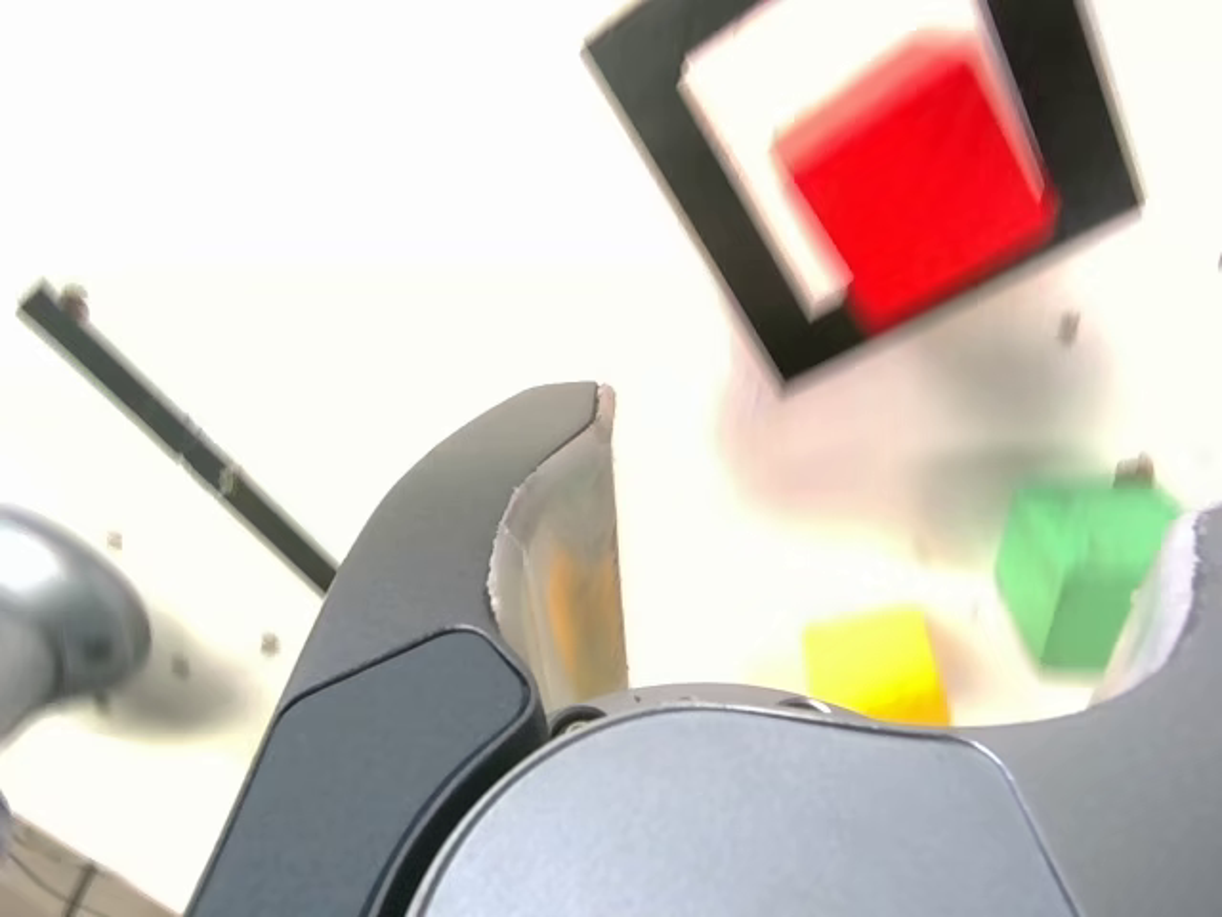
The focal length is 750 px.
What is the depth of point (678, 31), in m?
0.171
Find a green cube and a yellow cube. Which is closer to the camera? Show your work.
Green cube: at (1075, 570), depth ≈ 19.1 cm
Yellow cube: at (875, 660), depth ≈ 24.5 cm
Compare the depths: 19.1 < 24.5
Closer to the camera: green cube
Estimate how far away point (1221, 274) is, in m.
0.185
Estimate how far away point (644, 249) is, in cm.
19.9
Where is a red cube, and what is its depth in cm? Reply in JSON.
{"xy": [923, 178], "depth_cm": 14.5}
